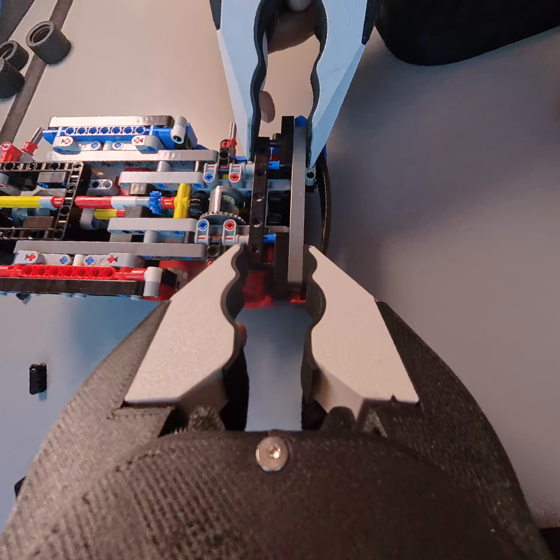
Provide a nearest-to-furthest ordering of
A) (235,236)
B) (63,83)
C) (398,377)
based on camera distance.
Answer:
1. (398,377)
2. (235,236)
3. (63,83)

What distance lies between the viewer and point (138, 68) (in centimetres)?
29.1

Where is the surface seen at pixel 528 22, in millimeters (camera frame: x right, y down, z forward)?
(187, -194, 197)

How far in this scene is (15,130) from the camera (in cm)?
30.7

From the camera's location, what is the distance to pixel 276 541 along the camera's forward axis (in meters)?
0.041

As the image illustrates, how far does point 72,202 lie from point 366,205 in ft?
0.649

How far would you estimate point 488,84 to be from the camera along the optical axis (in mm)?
203

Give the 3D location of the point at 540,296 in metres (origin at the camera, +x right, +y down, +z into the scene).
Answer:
(0.157, 0.010, 0.164)

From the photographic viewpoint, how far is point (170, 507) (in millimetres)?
44

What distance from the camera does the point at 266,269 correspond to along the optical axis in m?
0.145

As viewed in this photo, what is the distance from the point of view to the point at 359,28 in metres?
0.130

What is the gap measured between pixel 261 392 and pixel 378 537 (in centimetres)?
14.7

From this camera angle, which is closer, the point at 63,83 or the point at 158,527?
the point at 158,527

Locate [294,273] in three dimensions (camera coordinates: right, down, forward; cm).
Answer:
(0.7, -0.4, 13.7)

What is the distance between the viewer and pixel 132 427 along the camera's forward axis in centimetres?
5.8

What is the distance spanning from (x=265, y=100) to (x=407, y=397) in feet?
0.647

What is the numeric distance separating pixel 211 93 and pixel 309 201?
163 millimetres

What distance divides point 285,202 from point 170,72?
0.803 feet

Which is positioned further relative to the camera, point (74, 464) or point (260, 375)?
point (260, 375)

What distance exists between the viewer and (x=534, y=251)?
170mm

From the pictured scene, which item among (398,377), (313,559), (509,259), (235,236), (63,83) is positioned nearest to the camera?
(313,559)

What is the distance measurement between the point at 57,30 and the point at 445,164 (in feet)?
1.540

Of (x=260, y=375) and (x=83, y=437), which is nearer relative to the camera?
(x=83, y=437)
